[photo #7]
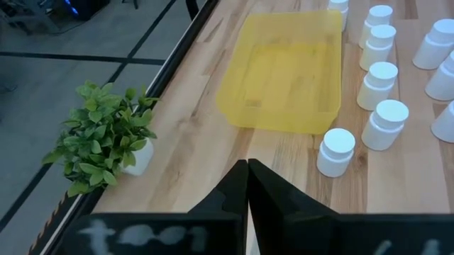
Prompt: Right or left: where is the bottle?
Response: Right.

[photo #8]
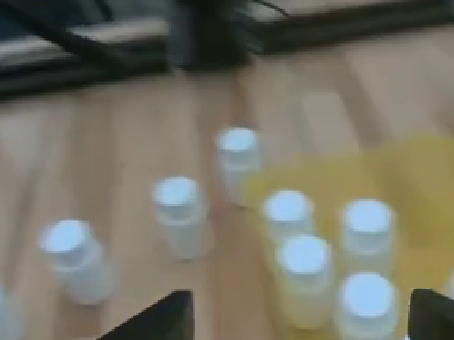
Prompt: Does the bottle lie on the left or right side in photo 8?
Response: Left.

